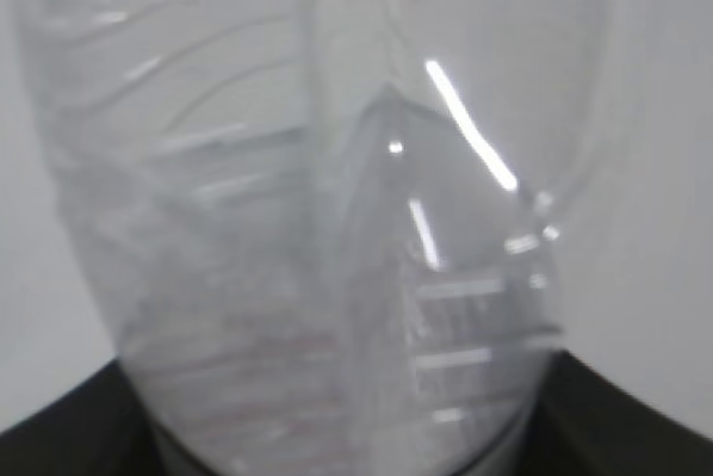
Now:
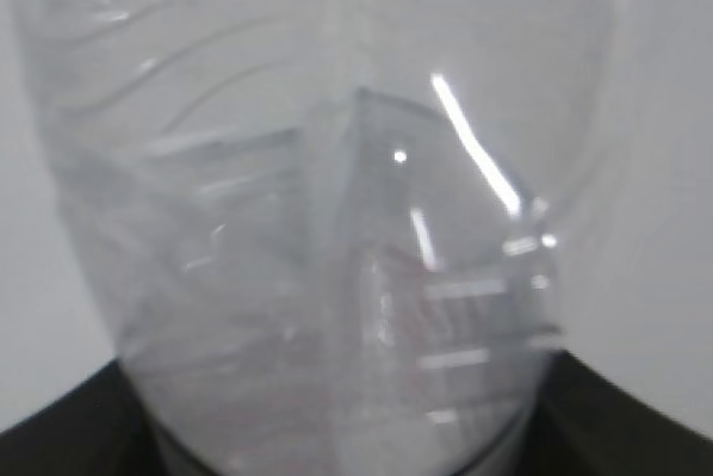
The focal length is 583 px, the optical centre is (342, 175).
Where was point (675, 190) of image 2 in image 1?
out of view
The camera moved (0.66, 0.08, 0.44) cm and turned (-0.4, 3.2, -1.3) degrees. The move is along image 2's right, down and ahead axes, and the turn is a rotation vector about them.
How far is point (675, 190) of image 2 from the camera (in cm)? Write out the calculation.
In image 1: out of view, so can't triangulate
Depth ≈ 30.2 cm
